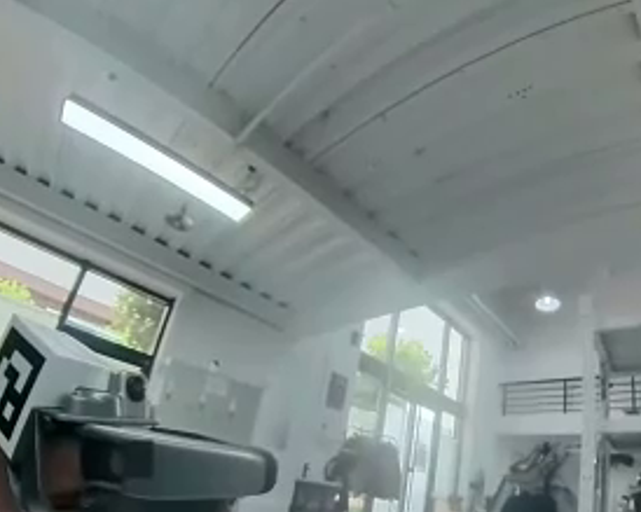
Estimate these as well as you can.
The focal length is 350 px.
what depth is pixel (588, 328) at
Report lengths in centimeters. Estimated at 113.3 centimeters.
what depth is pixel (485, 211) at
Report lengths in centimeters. Estimated at 224.6 centimeters.
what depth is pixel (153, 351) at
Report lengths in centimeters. Estimated at 351.9 centimeters.
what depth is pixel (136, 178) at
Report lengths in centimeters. Estimated at 283.9 centimeters.
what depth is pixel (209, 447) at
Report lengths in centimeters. Estimated at 16.9 centimeters.
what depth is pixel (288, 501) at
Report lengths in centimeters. Estimated at 295.4 centimeters.
